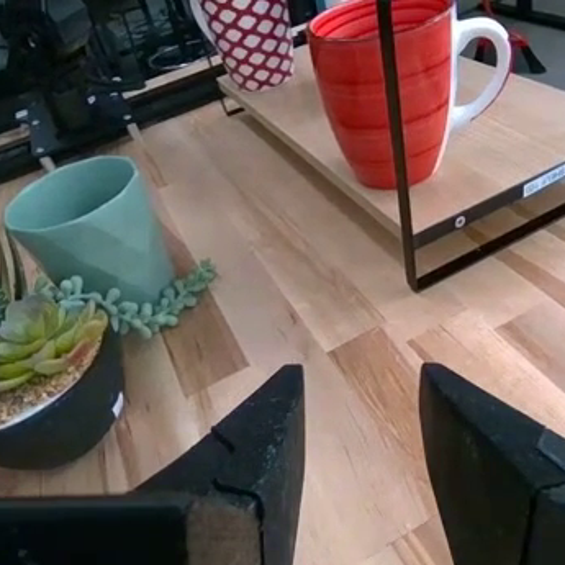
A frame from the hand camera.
Query: how wide the teal mug located at <82, 223> is?
Result: It measures about 3.0 inches.
Query: The teal mug located at <82, 223> is how far from the camera?
Result: The depth is 12.3 inches.
